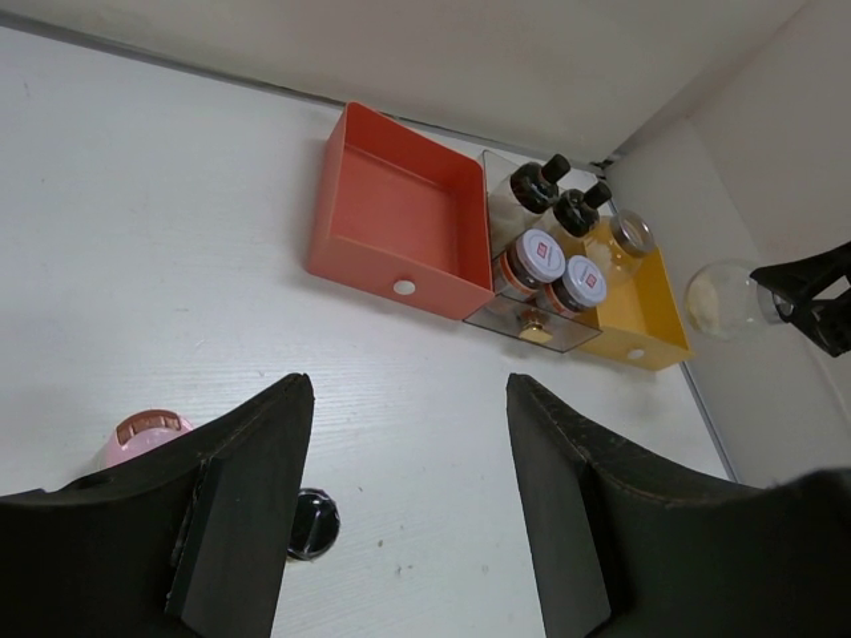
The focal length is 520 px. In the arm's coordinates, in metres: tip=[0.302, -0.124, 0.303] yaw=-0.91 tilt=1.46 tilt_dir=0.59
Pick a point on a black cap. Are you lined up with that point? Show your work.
Black cap: at (311, 538)
Spot straight below the gripper: (206, 537)
Offset right in the picture: about 0.041 m
Offset up in the picture: about -0.012 m
Picture right, in the arm's axes = (cos(yaw), sin(yaw)) = (cos(-0.91), sin(-0.91)) = (0.614, -0.790)
Picture up, in the arm's axes = (-sin(yaw), cos(yaw)) = (0.790, 0.614)
Move = offset right * picture right + offset up * picture up = 0.041 * (0.614, -0.790) + (-0.012) * (0.790, 0.614) = (0.016, -0.040) m
Target = tip + move = (0.302, -0.124) + (0.016, -0.040) = (0.318, -0.164) m
Length of the move = sqrt(0.016^2 + (-0.040)^2) = 0.043 m
Lined up (within 0.02 m)? 0.043 >= 0.02, so no
